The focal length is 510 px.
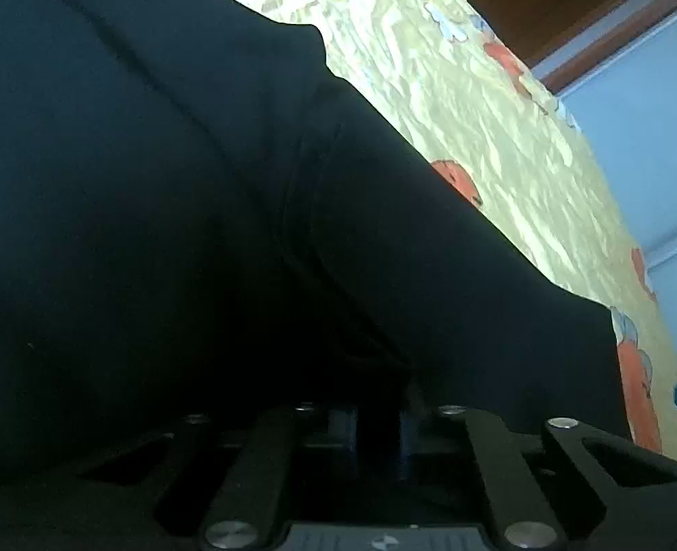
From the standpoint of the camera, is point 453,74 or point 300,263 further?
point 453,74

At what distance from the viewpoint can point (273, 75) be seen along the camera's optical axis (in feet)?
0.653

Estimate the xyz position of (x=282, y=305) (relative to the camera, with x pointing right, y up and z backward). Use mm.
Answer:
(-17, -9, -159)

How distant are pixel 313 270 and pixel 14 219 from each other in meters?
0.099

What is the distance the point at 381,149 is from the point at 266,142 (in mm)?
63

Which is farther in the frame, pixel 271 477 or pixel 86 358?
pixel 86 358

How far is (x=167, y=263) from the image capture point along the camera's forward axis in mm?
135

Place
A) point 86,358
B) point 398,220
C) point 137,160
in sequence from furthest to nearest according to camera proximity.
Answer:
point 398,220 > point 137,160 > point 86,358

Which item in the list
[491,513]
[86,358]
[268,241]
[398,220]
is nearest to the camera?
[491,513]

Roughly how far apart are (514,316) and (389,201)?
88 mm

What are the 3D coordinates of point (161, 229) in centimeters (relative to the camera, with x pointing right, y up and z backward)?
(-4.9, 1.3, -13.6)

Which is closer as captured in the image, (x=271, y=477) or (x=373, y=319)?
(x=271, y=477)

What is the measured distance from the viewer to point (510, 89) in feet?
1.721

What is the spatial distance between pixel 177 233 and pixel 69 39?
0.068m

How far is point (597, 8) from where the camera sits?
2.134 metres

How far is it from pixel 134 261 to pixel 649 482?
12.7 centimetres

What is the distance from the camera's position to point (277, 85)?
0.199 m

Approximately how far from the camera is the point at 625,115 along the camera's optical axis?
1.189 meters

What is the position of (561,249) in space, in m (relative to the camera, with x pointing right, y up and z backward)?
(0.174, 0.020, -0.372)

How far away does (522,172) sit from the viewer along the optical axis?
416mm

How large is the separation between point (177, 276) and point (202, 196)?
0.027 meters

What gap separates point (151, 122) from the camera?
0.461 ft

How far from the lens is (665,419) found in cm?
40.3
